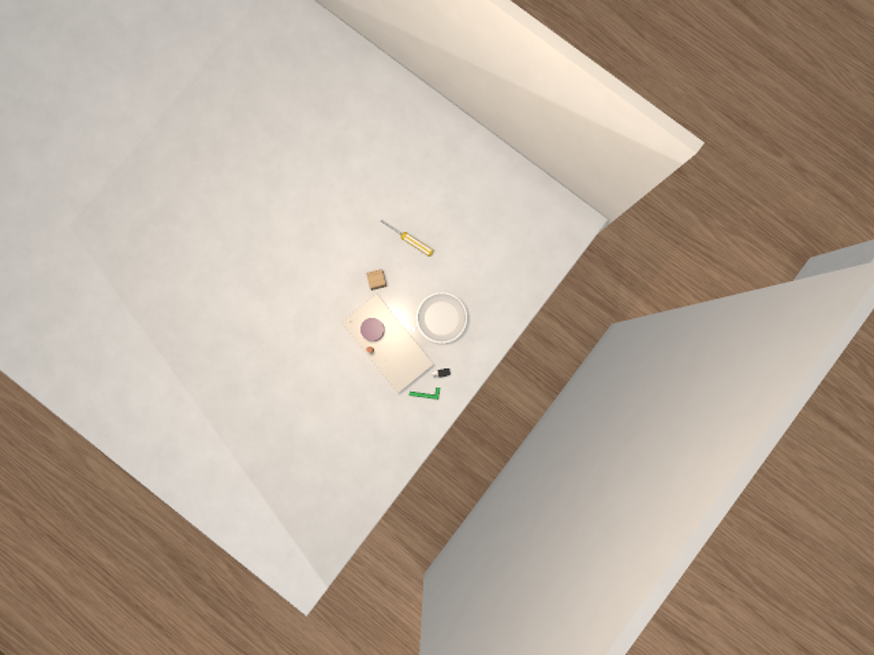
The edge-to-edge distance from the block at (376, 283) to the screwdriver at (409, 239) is 7.8 centimeters.
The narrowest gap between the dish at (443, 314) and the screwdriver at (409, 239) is 8.2 centimeters.
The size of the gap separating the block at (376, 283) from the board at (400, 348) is 1.1 centimeters.
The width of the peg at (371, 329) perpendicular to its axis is 4.8 centimeters.
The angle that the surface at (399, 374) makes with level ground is 0°.
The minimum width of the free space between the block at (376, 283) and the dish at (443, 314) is 8.2 centimeters.
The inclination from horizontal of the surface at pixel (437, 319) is 0°.
